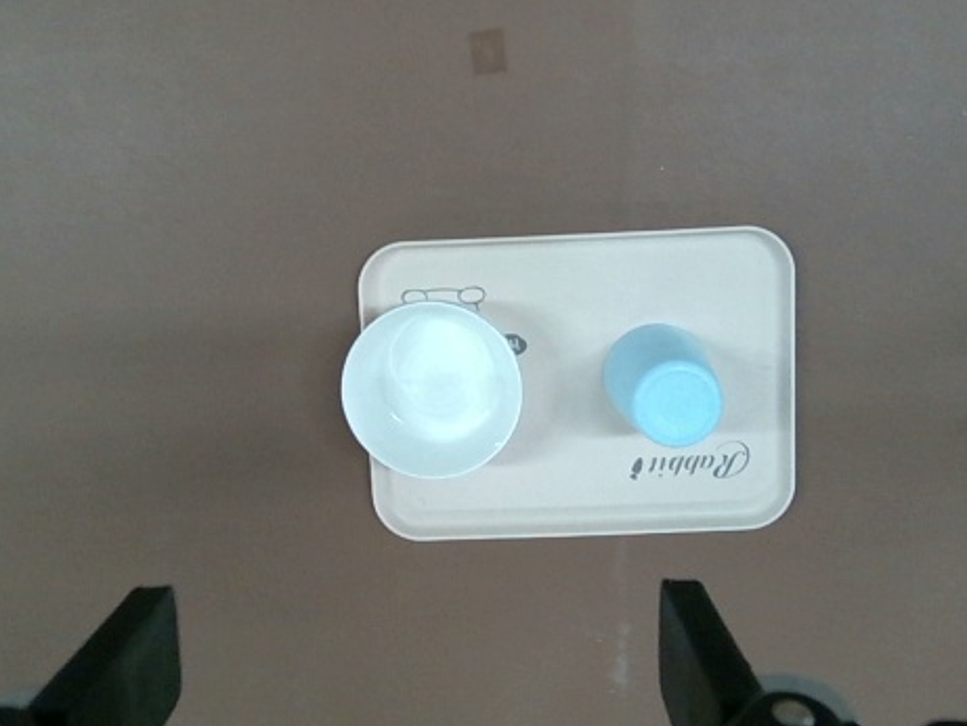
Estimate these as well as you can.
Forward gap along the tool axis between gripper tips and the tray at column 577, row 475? 42.3 centimeters.
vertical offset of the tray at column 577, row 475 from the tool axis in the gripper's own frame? Down by 11.1 centimeters.
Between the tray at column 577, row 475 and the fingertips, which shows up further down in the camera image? The fingertips.
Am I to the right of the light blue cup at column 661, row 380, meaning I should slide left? No.
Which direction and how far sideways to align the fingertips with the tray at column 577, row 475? Right by 8.5 centimeters.
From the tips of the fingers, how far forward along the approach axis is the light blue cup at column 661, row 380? 32.4 centimeters.
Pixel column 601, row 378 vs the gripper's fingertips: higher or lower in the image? Higher.
